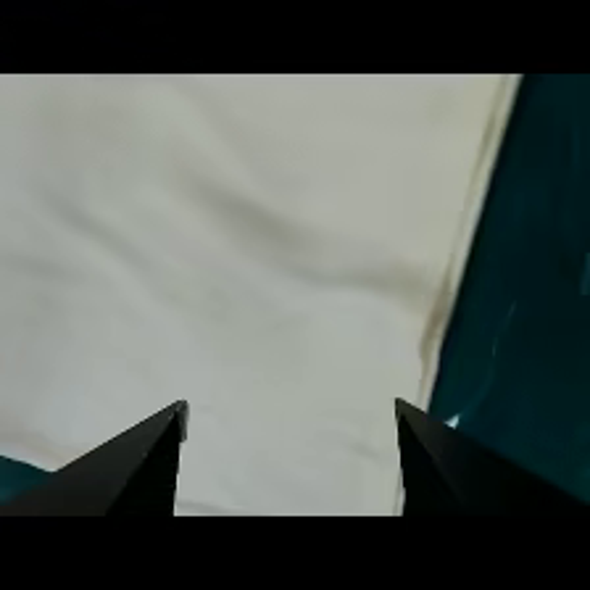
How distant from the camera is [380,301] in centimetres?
28.7

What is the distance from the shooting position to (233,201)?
301mm

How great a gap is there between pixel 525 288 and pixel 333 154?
0.104 m

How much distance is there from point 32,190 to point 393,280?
0.206 metres

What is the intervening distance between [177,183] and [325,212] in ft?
0.259

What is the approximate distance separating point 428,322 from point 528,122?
0.093 meters

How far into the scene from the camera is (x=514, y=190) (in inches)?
9.94

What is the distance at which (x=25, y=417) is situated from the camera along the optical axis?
0.393 metres

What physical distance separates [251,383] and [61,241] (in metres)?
0.136

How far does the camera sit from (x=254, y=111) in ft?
0.935

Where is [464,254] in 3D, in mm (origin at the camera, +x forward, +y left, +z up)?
(267, -92, 33)

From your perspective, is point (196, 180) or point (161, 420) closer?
point (161, 420)

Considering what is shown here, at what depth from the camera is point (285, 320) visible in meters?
0.308

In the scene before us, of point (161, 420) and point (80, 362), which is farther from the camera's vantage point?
point (80, 362)

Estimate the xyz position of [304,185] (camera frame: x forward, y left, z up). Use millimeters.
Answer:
(286, -23, 67)

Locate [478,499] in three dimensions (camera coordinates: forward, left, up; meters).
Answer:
(0.122, -0.045, -0.034)

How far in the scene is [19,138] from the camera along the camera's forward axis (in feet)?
1.078

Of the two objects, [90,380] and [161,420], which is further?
[90,380]

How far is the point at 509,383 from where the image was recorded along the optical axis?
27.6cm

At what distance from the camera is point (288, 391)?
0.319 metres

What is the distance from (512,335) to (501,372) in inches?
0.72
